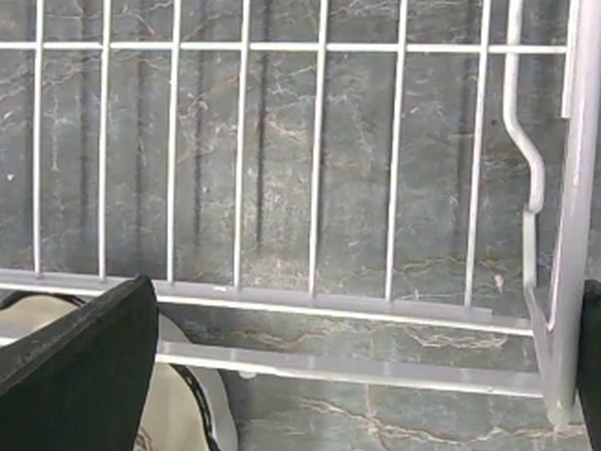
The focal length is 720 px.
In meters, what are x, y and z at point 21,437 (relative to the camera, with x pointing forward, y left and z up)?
(0.095, 0.035, -0.027)

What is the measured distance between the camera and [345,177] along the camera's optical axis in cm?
28.5

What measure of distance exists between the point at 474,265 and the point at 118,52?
0.563 feet

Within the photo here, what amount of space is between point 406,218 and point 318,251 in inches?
1.52

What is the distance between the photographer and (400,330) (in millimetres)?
284

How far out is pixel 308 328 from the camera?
29.6 centimetres

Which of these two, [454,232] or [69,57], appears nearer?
[454,232]

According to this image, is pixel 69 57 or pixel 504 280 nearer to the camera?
pixel 504 280

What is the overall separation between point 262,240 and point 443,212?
2.94 inches

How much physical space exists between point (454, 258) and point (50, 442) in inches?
7.77

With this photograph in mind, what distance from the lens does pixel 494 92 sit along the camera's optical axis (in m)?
0.27

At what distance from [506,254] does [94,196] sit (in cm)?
17.5

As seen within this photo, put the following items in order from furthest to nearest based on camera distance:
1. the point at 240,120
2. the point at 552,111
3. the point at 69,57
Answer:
1. the point at 69,57
2. the point at 240,120
3. the point at 552,111

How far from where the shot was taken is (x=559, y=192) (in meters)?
0.26

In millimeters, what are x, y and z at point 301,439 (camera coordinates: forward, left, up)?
(301, -1, -89)

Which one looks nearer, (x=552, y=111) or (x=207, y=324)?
(x=552, y=111)

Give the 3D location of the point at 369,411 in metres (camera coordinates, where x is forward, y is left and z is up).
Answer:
(0.291, -0.029, -0.076)

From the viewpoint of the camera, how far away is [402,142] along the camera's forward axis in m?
0.28

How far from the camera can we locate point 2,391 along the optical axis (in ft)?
0.30

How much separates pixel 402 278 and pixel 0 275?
0.18m

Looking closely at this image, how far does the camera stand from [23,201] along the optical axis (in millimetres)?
329

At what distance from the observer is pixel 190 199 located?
0.30 meters

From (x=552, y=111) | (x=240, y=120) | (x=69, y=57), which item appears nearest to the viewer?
(x=552, y=111)
